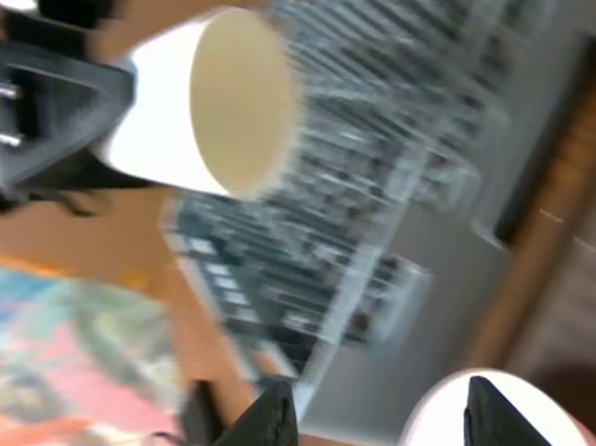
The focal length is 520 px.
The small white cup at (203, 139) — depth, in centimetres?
21.4 cm.
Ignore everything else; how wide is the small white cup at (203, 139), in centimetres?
Somewhere near 7.4 cm.
